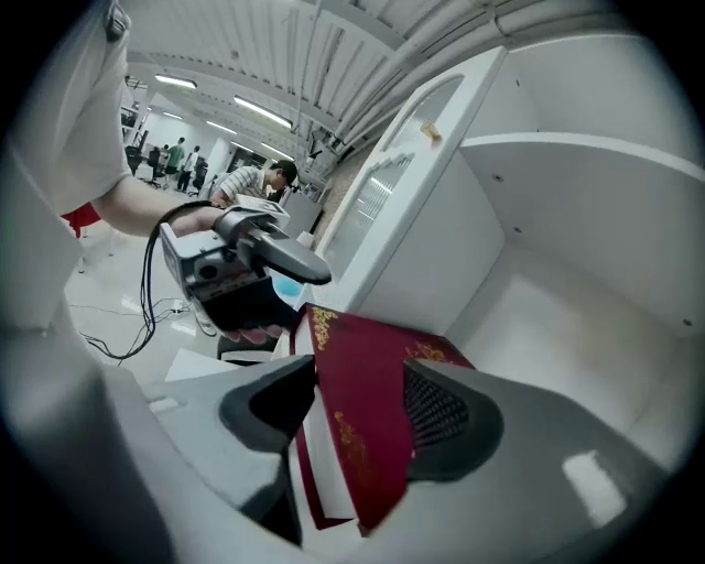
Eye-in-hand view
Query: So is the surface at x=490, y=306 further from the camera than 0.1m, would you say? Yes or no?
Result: yes
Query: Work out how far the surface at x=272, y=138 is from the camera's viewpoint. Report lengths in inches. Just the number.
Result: 133.6
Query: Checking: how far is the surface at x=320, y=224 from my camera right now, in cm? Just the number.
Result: 223.9
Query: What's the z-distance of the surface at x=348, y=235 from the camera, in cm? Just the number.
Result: 32.4
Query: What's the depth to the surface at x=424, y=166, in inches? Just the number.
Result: 6.9
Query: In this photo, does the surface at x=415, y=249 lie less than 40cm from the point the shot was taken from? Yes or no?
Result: yes
